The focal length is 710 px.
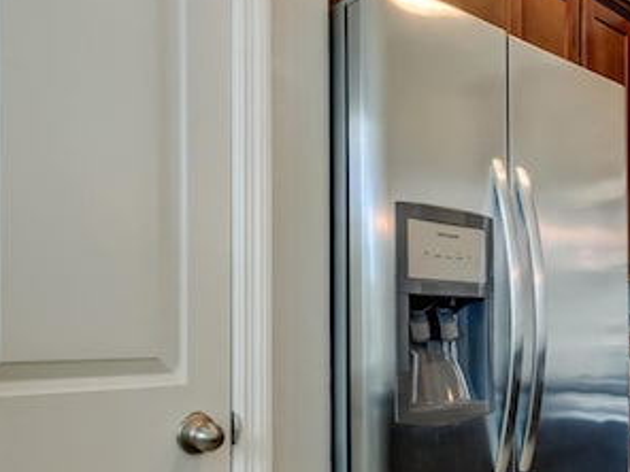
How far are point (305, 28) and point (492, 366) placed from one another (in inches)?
31.4

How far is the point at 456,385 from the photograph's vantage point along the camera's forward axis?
1.49 metres

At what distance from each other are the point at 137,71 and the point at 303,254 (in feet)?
1.37

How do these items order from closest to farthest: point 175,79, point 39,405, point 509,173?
point 39,405 < point 175,79 < point 509,173

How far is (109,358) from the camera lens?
3.89 feet

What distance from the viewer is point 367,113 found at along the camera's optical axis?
142cm

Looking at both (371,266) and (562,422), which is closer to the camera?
(371,266)

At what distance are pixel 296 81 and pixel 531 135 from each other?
22.6 inches

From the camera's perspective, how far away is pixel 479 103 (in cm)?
155

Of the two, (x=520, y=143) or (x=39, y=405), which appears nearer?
(x=39, y=405)

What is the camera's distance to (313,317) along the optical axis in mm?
1411

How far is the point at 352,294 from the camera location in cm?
140

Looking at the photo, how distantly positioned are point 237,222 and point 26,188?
33 centimetres

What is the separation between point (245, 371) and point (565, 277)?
84 cm

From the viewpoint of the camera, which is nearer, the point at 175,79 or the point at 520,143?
the point at 175,79

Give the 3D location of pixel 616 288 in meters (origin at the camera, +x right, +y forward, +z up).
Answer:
(0.81, 1.80, -0.14)

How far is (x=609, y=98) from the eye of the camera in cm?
187

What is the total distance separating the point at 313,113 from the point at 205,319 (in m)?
0.47

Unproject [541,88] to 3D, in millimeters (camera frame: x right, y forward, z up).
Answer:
(549, 1695, 358)

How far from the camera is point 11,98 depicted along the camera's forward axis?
45.4 inches

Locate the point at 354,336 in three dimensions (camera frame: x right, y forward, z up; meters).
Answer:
(0.08, 1.39, -0.20)

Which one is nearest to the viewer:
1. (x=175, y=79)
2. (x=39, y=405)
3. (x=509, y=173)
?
(x=39, y=405)

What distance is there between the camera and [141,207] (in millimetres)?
1247
